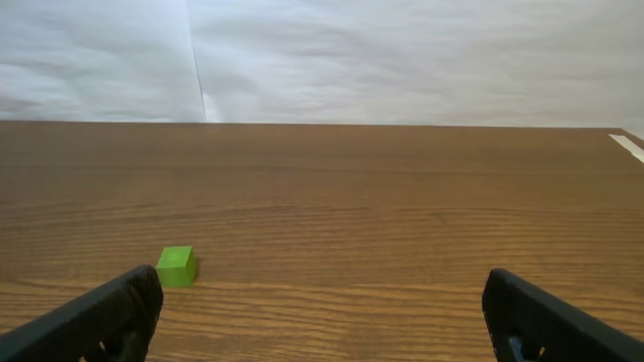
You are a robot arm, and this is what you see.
**Question:** Relative to where the hand is now, is the small green cube located at (177, 264) left or right?
A) left
B) right
**Answer:** A

